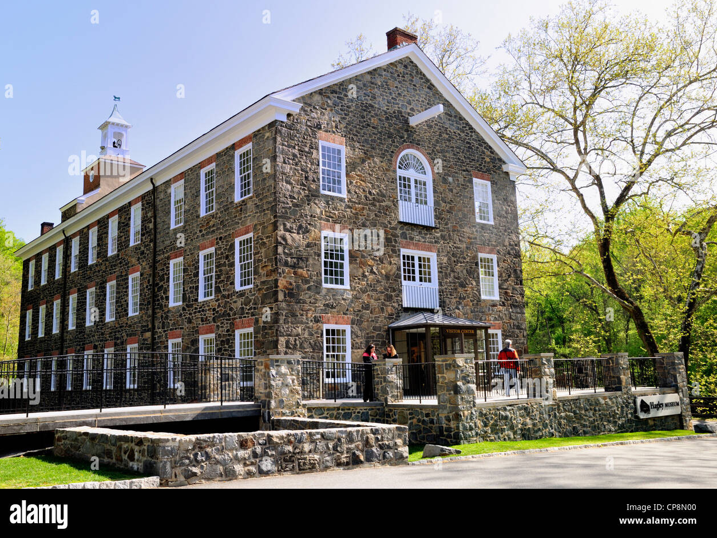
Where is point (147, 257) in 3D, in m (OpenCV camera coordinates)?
(-8.81, -0.49, 24.73)

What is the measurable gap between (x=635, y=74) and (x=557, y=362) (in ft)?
46.8

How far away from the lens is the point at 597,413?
1894 cm

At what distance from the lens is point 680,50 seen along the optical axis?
25355mm

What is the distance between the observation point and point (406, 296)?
20.5 metres

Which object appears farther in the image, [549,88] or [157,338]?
[549,88]

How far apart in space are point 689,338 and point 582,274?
17.4 feet

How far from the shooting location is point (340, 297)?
61.6 feet

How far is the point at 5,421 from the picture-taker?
1109 cm

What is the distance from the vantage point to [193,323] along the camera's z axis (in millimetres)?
21279

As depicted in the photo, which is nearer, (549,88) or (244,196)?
(244,196)

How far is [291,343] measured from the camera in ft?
57.0

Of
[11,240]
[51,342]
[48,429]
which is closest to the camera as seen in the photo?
[48,429]

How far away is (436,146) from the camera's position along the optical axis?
2274 cm

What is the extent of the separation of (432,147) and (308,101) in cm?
563

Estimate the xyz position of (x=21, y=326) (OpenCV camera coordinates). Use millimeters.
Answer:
(-21393, 3648, 37563)

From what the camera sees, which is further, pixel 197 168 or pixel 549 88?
pixel 549 88

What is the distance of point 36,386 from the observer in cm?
2632

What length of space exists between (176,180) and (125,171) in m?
18.9

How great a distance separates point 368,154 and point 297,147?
295cm

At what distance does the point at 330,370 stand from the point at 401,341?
3189 millimetres

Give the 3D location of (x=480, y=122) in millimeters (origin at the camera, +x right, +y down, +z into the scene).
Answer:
(4984, -5954, 24251)

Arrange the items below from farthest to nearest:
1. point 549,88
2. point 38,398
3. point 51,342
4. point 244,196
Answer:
point 51,342 > point 549,88 > point 244,196 > point 38,398
